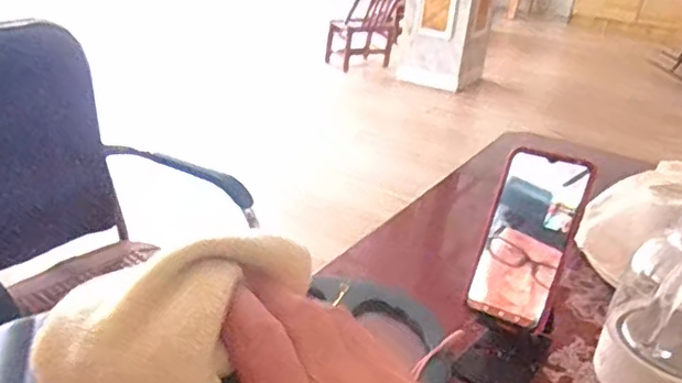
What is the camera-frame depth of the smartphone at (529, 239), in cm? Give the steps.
Edges: (556, 155), (502, 323)
Physical size parallel to the image plane ≈ 16.4 cm
Size in pixels = √((556 - 502)² + (323 - 155)²) = 176 px
Focal length ≈ 640 px
Distance from the camera = focal length · physical size / size in pixels = 640 · 16.4 / 176 = 59.6 cm
